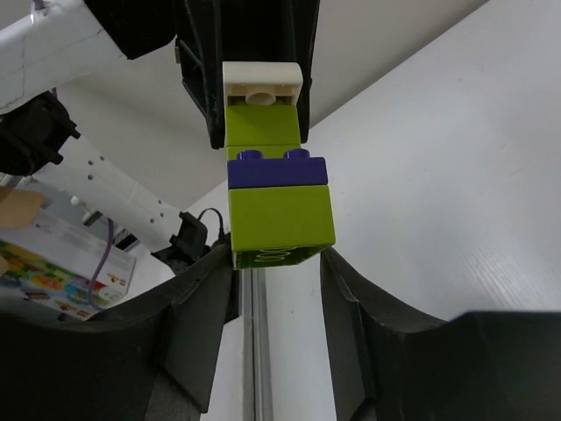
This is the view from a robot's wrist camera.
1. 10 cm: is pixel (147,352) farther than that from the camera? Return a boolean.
False
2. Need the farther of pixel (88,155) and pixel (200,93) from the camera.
pixel (88,155)
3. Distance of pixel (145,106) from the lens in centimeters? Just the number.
70.1
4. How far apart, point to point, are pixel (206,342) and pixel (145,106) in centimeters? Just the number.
70.0
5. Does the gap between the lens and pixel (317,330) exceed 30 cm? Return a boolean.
True
